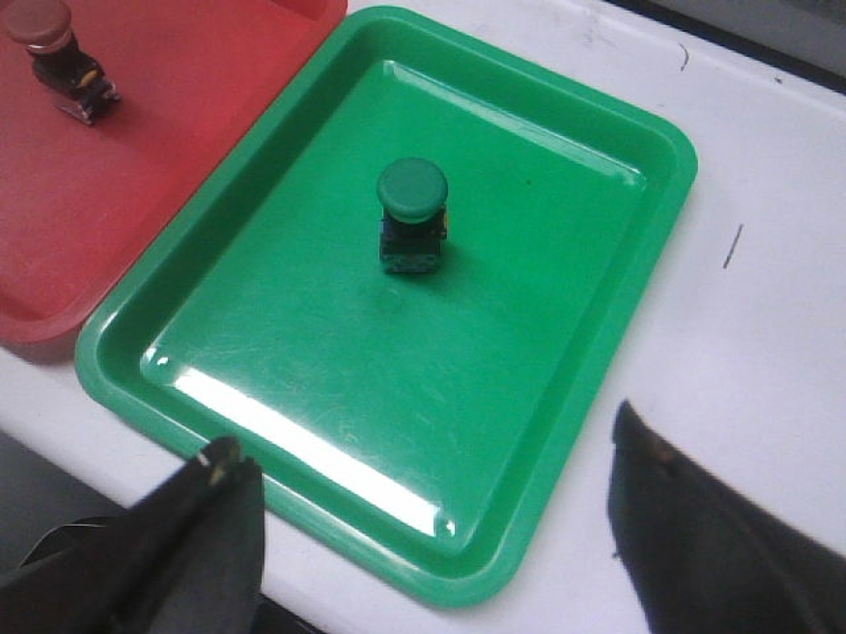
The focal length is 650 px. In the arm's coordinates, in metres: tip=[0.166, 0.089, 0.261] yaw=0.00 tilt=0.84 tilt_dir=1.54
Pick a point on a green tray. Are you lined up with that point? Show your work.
Green tray: pixel (410, 408)
Where the gripper would land if lowered vertically: (425, 579)
Error right in the picture: about -0.006 m
Error up in the picture: about 0.090 m
Picture right, in the arm's axes = (cos(yaw), sin(yaw)) = (cos(0.00), sin(0.00)) = (1.000, 0.000)
Picture up, in the arm's axes = (-sin(yaw), cos(yaw)) = (0.000, 1.000)
Move = error right * picture right + error up * picture up = -0.006 * (1.000, 0.000) + 0.090 * (0.000, 1.000) = (-0.006, 0.090) m
Goal = tip + move = (0.166, 0.089) + (-0.006, 0.090) = (0.160, 0.179) m
Length of the move = sqrt((-0.006)^2 + 0.090^2) = 0.090 m
Lined up (within 0.02 m)? 0.090 >= 0.02, so no
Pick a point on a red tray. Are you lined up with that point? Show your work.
Red tray: pixel (198, 66)
Where the gripper would land if lowered vertically: (425, 579)
Error right in the picture: about -0.153 m
Error up in the picture: about 0.340 m
Picture right, in the arm's axes = (cos(yaw), sin(yaw)) = (cos(0.00), sin(0.00)) = (1.000, 0.000)
Picture up, in the arm's axes = (-sin(yaw), cos(yaw)) = (0.000, 1.000)
Move = error right * picture right + error up * picture up = -0.153 * (1.000, 0.000) + 0.340 * (0.000, 1.000) = (-0.153, 0.340) m
Goal = tip + move = (0.166, 0.089) + (-0.153, 0.340) = (0.013, 0.429) m
Length of the move = sqrt((-0.153)^2 + 0.340^2) = 0.373 m
Lined up (within 0.02 m)? 0.373 >= 0.02, so no
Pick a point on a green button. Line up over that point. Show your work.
Green button: pixel (413, 184)
Where the gripper would land if lowered vertically: (425, 579)
Error right in the picture: about -0.002 m
Error up in the picture: about 0.186 m
Picture right, in the arm's axes = (cos(yaw), sin(yaw)) = (cos(0.00), sin(0.00)) = (1.000, 0.000)
Picture up, in the arm's axes = (-sin(yaw), cos(yaw)) = (0.000, 1.000)
Move = error right * picture right + error up * picture up = -0.002 * (1.000, 0.000) + 0.186 * (0.000, 1.000) = (-0.002, 0.186) m
Goal = tip + move = (0.166, 0.089) + (-0.002, 0.186) = (0.164, 0.275) m
Length of the move = sqrt((-0.002)^2 + 0.186^2) = 0.186 m
Lined up before the move (within 0.02 m)? 0.186 >= 0.02, so no
